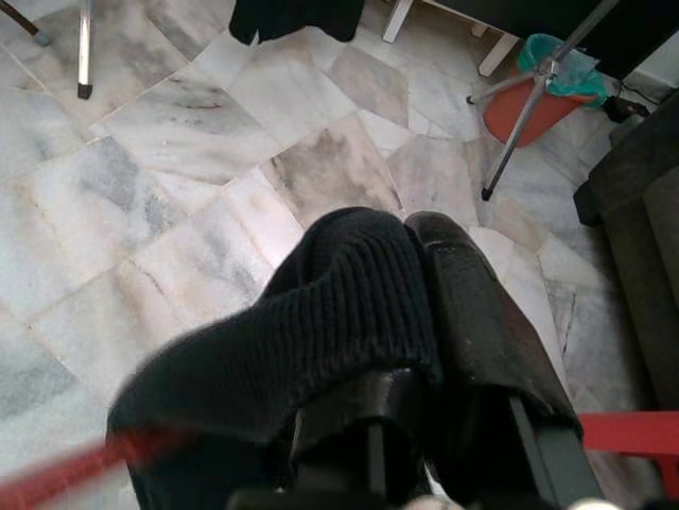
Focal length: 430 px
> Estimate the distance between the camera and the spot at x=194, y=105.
1.007 meters.
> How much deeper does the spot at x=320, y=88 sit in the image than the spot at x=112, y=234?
0.362 meters.
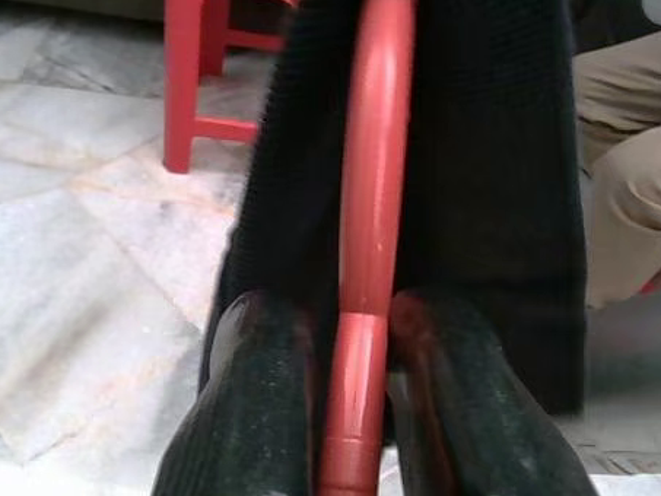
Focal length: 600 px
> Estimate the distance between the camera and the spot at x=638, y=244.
0.734 meters.
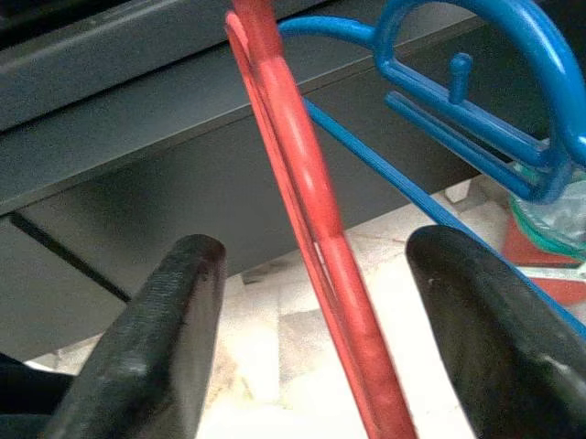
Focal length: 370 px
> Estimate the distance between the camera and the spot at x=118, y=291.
0.577 meters.
